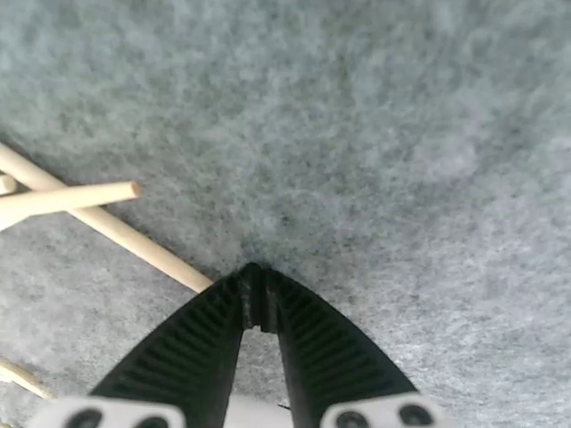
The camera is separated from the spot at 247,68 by 81 mm.
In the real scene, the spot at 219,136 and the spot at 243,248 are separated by 34 mm, point to point.
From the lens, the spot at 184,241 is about 112 mm away.
